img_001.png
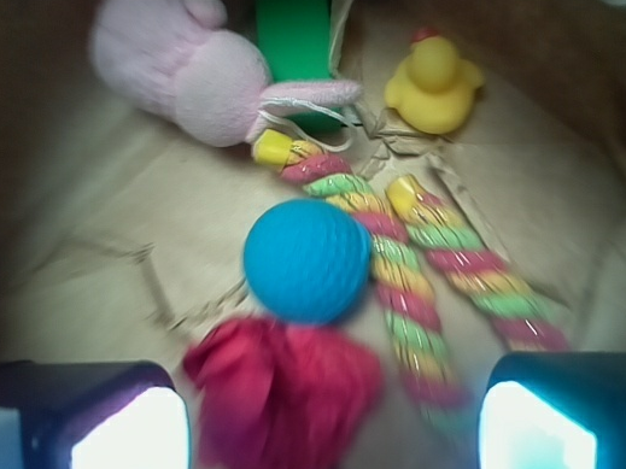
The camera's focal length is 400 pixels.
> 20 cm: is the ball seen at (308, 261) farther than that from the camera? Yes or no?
no
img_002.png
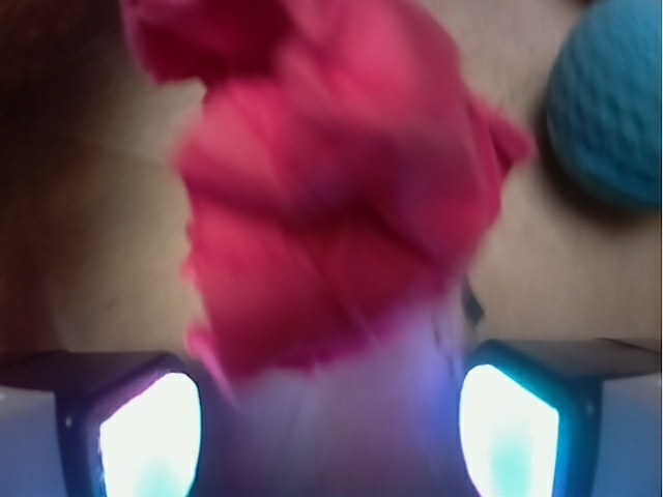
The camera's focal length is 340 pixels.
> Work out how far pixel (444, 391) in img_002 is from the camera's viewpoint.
7.5 cm
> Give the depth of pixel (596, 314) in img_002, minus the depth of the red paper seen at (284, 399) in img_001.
-3.4 cm
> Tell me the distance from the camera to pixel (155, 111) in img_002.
8.7 cm
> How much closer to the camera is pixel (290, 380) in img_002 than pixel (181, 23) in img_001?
4.7 cm
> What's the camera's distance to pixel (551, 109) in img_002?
6.8 cm
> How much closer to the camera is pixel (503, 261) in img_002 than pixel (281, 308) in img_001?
4.5 cm
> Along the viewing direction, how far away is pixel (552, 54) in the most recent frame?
7.8 cm
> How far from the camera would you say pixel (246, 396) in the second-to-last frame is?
9.4 cm
